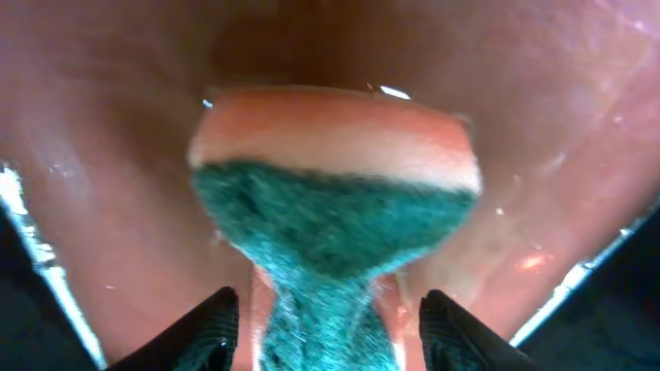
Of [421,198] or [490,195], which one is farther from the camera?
[490,195]

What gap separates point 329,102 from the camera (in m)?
0.06

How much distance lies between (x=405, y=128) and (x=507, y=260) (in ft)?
0.23

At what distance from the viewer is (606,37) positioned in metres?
0.07

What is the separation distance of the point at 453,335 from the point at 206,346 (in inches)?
2.11

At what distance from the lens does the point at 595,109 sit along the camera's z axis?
74 millimetres

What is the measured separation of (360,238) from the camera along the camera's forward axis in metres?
0.06

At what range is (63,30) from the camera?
65 mm

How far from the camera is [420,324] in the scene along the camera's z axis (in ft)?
0.32

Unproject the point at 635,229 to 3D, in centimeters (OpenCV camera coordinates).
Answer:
(8.7, 1.2, 9.5)

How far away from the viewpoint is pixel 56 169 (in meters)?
0.09

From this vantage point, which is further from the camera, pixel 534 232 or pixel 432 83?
pixel 534 232

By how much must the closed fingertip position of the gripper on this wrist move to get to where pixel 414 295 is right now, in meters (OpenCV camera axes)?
(0.030, 0.005, 0.023)

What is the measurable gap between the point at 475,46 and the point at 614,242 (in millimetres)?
79

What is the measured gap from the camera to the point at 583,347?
110 mm

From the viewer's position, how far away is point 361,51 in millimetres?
67

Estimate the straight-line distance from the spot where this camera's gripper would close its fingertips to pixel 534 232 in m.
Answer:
0.06

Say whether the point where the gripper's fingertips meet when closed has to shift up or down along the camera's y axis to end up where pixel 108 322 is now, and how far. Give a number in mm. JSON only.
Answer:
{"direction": "down", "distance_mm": 19}

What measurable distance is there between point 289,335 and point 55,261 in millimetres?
82

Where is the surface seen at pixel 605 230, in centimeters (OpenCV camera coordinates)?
(8.0, 1.3, 9.7)

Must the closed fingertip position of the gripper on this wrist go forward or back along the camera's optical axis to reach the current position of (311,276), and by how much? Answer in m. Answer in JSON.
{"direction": "back", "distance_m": 0.024}

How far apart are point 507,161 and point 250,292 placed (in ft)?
0.29

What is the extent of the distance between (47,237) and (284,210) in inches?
3.43

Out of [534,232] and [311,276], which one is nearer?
[311,276]

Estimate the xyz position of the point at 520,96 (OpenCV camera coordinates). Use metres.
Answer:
(0.041, -0.020, 0.072)
